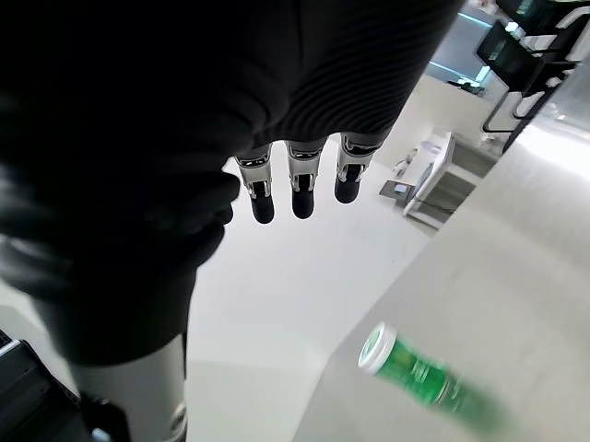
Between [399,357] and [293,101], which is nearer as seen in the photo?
[293,101]

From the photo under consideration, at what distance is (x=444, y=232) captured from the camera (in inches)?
23.58

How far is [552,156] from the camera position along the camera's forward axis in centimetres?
42.2

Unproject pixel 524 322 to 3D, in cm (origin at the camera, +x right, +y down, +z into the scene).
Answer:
(21.7, 7.8, 25.9)

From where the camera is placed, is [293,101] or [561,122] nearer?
[293,101]

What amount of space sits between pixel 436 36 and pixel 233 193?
2.27 inches

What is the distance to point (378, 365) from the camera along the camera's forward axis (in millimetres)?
305

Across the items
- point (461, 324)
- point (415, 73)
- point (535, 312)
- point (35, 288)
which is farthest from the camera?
point (461, 324)

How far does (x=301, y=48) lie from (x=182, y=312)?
6.3 cm

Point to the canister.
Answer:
(418,370)

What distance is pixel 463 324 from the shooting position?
33.8 cm

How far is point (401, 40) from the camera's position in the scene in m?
0.06

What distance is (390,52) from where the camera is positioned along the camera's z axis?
0.216 ft

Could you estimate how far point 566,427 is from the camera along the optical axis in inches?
6.71

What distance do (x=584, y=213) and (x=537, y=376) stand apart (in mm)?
179

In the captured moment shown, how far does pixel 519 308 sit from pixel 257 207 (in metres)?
0.27

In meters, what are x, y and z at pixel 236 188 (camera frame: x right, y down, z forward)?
(-0.011, -0.011, 0.070)

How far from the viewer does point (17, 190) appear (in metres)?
0.05
